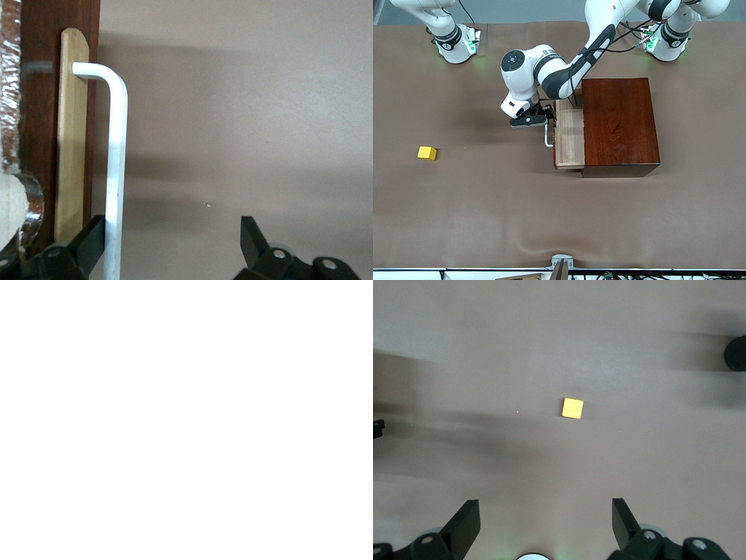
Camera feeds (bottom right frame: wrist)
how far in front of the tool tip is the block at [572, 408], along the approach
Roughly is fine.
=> about 0.45 metres
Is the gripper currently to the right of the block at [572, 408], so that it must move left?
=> no
